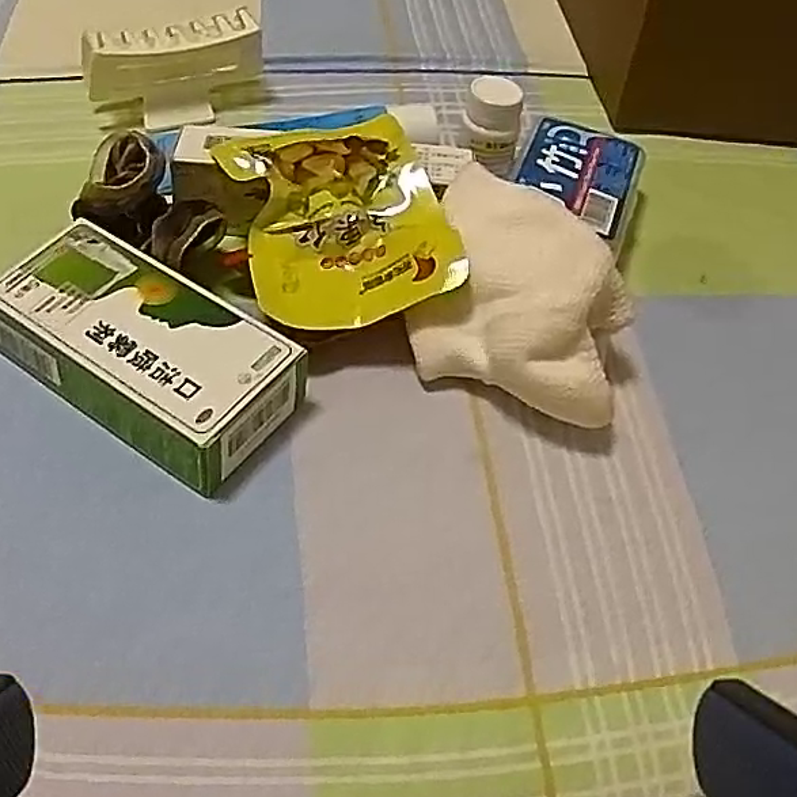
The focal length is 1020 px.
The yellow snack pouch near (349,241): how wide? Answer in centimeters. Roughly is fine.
Maybe 7 cm.
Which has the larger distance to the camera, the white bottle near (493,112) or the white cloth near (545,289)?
The white bottle is deeper.
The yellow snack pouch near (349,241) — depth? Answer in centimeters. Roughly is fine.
The depth is 38 cm.
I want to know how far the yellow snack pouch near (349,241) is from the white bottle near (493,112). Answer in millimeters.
Around 108 mm.
